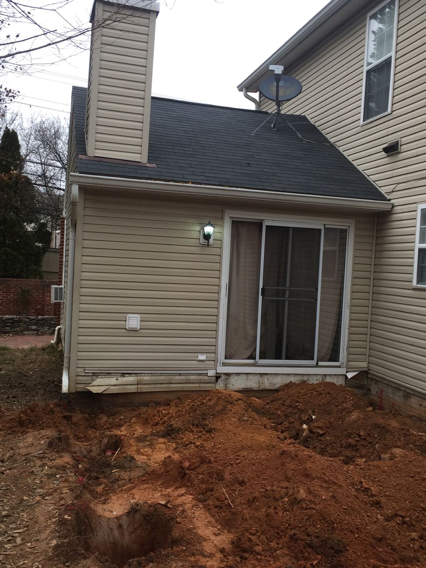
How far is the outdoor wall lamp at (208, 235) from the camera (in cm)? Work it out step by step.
Edges: (209, 221), (205, 245)
Physical size ≈ 31.4 cm
Size in the image = √((209 - 205)² + (245 - 221)²) = 24 px
Focal length ≈ 470 px
Distance = focal length × physical size / size in the image = 470 × 31.4 / 24 = 614.9 cm
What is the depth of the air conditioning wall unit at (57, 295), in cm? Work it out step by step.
Edges: (57, 285), (57, 303)
Physical size ≈ 35.0 cm
Size in the image = 303 - 285 = 18 px
Distance = focal length × physical size / size in the image = 470 × 35.0 / 18 = 913.9 cm
